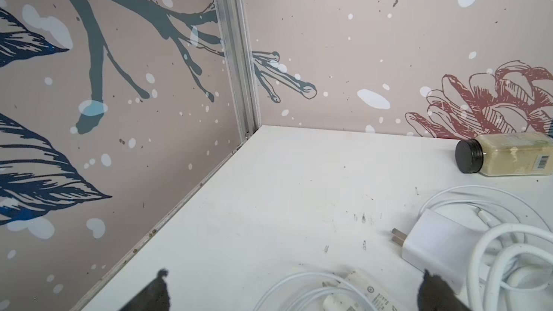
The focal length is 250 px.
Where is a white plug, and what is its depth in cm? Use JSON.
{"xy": [438, 246], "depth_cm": 22.1}
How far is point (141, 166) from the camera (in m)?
0.36
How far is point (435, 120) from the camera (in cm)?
46.9
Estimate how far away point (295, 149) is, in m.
0.45
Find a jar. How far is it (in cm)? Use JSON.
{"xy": [525, 153], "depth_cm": 31.6}
